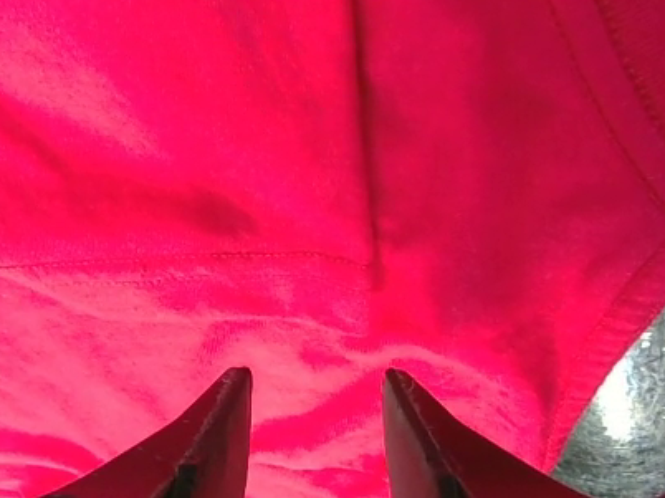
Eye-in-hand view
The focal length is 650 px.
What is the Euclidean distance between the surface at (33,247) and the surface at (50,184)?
about 16 mm
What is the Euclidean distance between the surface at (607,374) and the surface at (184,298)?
about 106 mm
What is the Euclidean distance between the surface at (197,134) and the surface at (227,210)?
about 19 mm
